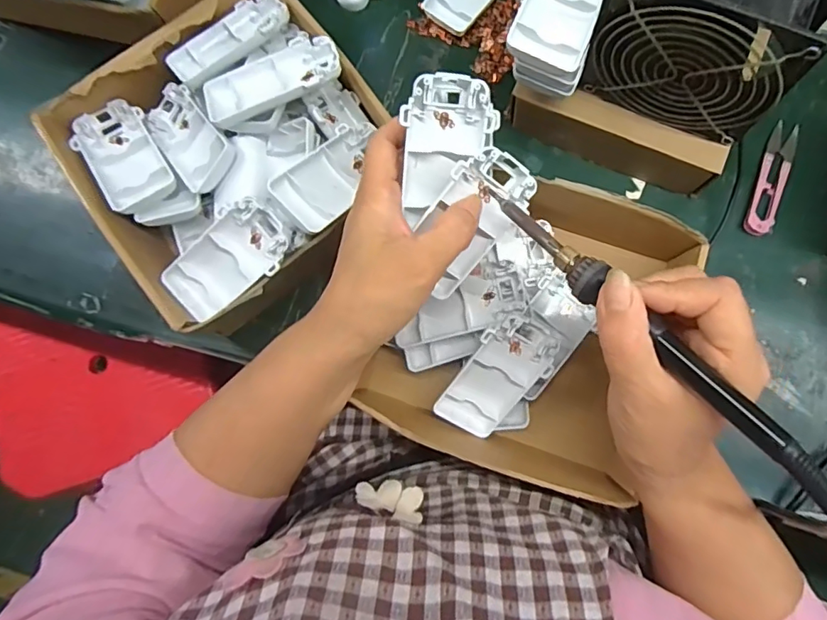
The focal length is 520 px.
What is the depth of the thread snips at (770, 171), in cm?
42.5
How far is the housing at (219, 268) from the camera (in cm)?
34.5
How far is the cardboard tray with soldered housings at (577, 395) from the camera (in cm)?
37.0
